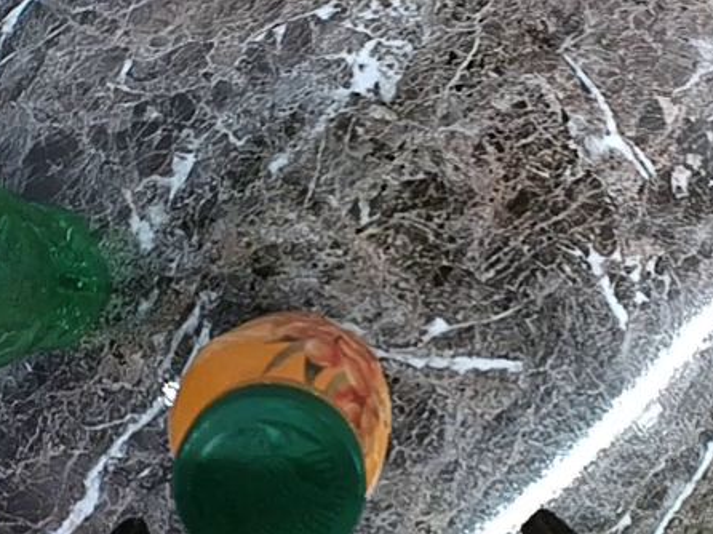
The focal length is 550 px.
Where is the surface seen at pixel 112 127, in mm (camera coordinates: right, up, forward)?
(-105, 61, 216)

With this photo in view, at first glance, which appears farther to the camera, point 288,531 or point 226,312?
point 226,312

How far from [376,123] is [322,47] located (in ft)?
0.138

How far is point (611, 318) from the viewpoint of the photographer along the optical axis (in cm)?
23.0

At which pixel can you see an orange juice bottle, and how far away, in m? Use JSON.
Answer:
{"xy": [317, 370], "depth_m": 0.130}

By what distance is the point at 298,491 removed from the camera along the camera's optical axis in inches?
3.94

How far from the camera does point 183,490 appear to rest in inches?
3.87

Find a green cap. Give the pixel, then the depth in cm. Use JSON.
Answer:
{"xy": [269, 475], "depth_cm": 10.0}

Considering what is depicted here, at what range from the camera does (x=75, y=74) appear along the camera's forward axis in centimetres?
21.5

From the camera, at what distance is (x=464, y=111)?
0.229m

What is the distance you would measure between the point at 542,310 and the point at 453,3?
0.144 meters

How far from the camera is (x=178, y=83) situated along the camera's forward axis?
0.219 m

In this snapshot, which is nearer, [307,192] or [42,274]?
[42,274]

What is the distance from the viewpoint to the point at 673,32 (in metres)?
0.242

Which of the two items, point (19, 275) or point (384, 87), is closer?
point (19, 275)

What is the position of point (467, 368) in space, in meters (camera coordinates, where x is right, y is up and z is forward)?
(0.047, -0.042, 0.224)

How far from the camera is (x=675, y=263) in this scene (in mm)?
234

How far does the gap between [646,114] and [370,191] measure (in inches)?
5.70

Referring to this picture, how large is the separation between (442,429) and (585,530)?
3.66 inches
